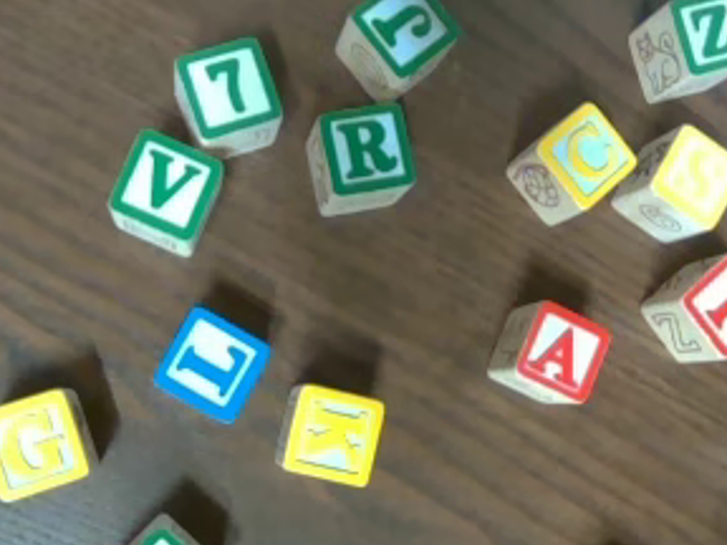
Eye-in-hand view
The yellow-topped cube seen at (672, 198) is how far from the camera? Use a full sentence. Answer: The z-distance from the camera to the yellow-topped cube seen at (672, 198) is 30.1 cm.
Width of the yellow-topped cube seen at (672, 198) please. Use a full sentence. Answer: From the image, the width of the yellow-topped cube seen at (672, 198) is estimated at 3.6 cm.
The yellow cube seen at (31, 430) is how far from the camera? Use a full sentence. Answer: Measured from the camera, the yellow cube seen at (31, 430) is 26.4 cm away.
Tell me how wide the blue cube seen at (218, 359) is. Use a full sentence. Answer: A gripper closing on the blue cube seen at (218, 359) needs an opening of about 3.0 cm.
